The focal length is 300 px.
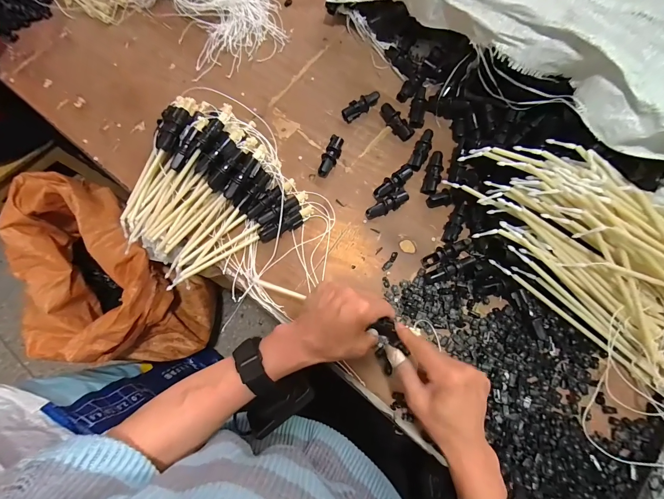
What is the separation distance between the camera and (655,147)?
35.3cm

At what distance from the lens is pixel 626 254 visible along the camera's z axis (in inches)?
13.94

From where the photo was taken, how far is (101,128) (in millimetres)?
495

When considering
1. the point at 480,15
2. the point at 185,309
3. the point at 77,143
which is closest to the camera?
the point at 480,15

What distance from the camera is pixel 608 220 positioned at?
1.117 feet

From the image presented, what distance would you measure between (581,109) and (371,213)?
0.273m

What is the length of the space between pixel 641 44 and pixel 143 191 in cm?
63.5

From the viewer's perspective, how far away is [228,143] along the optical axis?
41.9cm

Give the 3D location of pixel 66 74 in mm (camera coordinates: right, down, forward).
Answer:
(-464, -305, 530)

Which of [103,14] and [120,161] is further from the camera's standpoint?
[103,14]

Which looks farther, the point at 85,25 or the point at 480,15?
the point at 85,25

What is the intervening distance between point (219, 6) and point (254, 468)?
2.186 ft

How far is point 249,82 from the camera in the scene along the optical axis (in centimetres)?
51.7

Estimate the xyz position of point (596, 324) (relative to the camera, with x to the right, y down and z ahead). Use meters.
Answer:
(0.326, 0.092, 0.375)

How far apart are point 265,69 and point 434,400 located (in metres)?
0.552

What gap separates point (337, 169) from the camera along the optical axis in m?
0.479

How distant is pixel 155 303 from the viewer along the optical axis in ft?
2.129

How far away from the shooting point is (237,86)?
20.22 inches

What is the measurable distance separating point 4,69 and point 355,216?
669 mm

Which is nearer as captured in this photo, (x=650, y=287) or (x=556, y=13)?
(x=556, y=13)

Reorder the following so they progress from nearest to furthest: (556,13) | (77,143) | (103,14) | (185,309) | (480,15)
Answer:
(556,13)
(480,15)
(77,143)
(103,14)
(185,309)

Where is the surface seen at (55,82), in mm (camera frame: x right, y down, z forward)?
(-478, -287, 524)

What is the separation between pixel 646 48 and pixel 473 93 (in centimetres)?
20.2
